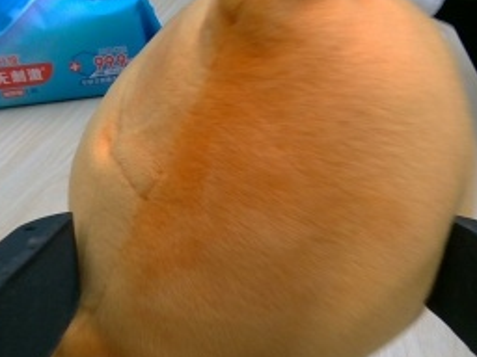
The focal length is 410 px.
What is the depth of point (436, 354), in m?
0.148
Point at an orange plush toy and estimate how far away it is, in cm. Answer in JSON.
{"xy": [274, 173], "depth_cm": 7.2}
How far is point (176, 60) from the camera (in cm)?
7.7
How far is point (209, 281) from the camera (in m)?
0.074
